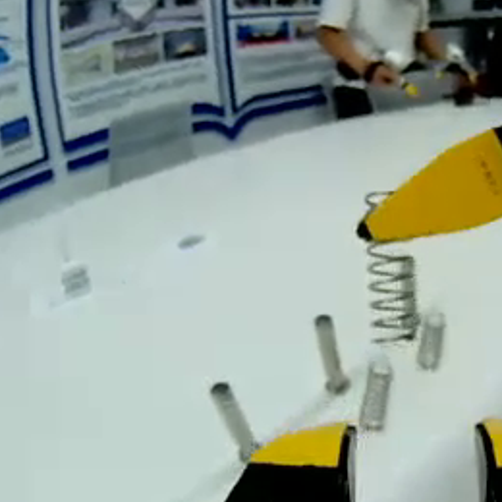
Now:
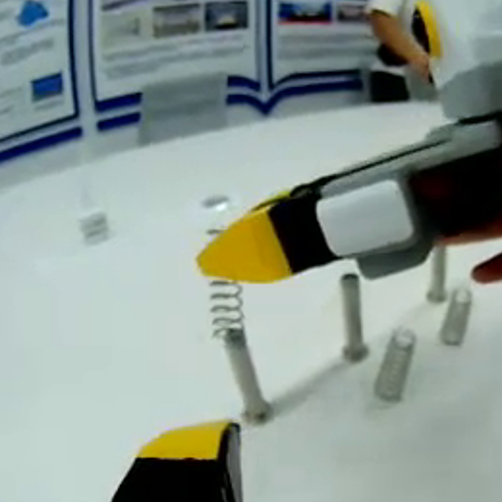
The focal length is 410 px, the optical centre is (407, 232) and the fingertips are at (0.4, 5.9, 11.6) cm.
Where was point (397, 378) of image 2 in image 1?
[379, 406]
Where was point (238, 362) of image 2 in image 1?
[227, 410]
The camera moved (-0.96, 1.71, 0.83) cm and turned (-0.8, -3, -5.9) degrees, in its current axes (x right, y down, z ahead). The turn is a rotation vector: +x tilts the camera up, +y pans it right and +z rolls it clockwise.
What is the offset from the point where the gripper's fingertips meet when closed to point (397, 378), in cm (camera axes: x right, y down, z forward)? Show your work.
Same point in image 1: (379, 406)
Lens distortion: too large to triangulate
Estimated depth ~ 23.3 cm
Right of the camera ~ -0.6 cm
Down from the camera ~ 8.7 cm
From the fingertips = (right, down, depth) - fingertips = (-0.6, 8.7, 23.3) - (0.4, 5.9, 11.6) = (-1.0, 2.8, 11.7) cm
Between the fingers? no
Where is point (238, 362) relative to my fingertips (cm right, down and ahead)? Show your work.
Same point in image 1: (227, 410)
Lens distortion: too large to triangulate
Estimated depth ~ 18.2 cm
Right of the camera ~ -8.3 cm
Down from the camera ~ 6.4 cm
From the fingertips = (right, down, depth) - fingertips = (-8.3, 6.4, 18.2) - (0.4, 5.9, 11.6) = (-8.7, 0.5, 6.6) cm
Between the fingers? no
